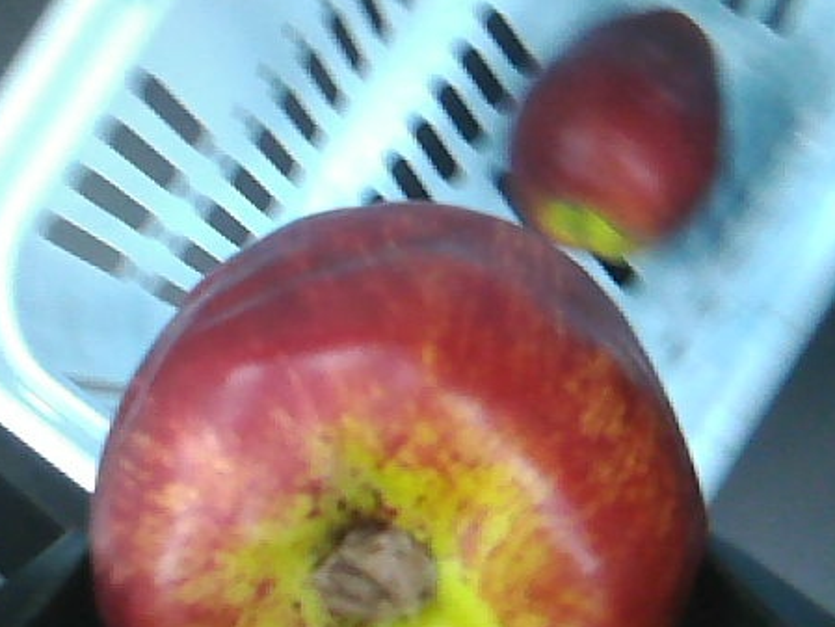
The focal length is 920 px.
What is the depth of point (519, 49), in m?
0.370
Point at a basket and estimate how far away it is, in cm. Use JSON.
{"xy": [192, 103], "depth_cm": 29.2}
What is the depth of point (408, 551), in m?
0.097
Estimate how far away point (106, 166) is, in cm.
27.1
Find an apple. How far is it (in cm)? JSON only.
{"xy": [398, 520], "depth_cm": 9.8}
